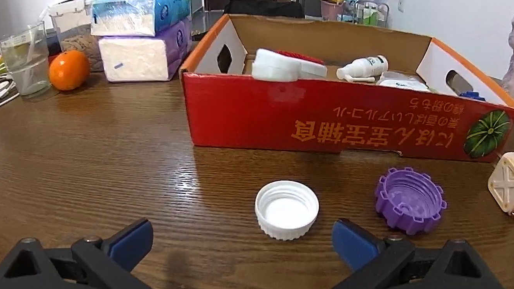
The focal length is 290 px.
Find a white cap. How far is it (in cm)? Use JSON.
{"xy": [286, 209], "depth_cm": 18.1}
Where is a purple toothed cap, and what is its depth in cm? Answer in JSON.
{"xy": [409, 201], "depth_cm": 18.6}
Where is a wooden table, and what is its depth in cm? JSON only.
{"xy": [70, 162], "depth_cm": 23.7}
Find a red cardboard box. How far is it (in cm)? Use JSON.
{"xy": [342, 124], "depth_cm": 22.2}
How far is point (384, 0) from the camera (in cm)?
167.2
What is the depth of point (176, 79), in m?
0.370
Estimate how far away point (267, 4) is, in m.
1.499
